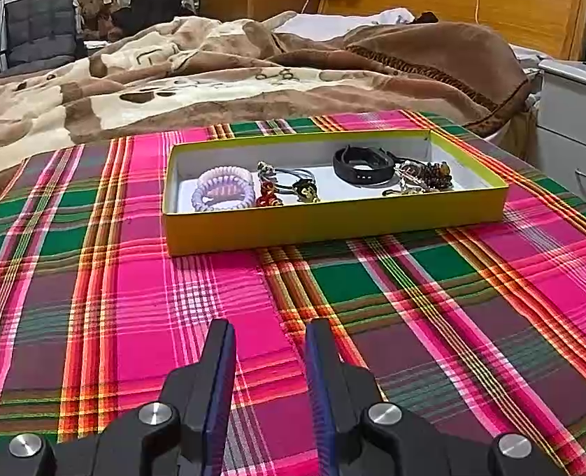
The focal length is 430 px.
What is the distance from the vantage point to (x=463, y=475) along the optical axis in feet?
0.220

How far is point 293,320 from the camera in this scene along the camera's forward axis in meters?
0.247

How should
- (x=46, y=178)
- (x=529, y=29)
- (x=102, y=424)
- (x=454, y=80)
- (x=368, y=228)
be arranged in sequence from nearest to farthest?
(x=102, y=424) → (x=368, y=228) → (x=46, y=178) → (x=454, y=80) → (x=529, y=29)

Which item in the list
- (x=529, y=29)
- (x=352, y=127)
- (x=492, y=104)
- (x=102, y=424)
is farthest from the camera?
(x=529, y=29)

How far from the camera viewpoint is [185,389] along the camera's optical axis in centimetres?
9.0

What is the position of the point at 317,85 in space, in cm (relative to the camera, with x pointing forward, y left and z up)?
(100.7, -6.1, 37.2)

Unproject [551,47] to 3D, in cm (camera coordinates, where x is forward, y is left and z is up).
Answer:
(110.5, -84.3, 60.1)

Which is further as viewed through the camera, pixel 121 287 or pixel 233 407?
pixel 121 287

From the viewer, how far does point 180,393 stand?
0.089 metres

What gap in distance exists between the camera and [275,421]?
187mm

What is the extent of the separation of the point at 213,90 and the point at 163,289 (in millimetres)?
752

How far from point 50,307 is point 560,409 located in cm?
30.6

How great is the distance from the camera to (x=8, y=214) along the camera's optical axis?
1.134 ft

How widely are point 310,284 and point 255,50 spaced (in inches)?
49.97

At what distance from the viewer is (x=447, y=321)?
24.4 cm

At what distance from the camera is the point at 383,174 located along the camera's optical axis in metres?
0.395

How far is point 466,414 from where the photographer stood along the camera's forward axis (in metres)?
0.186

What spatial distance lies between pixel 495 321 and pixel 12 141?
82.2cm

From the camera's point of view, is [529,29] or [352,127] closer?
[352,127]

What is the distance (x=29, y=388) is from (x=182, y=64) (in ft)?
3.712

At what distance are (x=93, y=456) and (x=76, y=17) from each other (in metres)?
2.717

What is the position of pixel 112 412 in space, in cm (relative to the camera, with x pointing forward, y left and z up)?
(18.4, 8.7, -8.6)
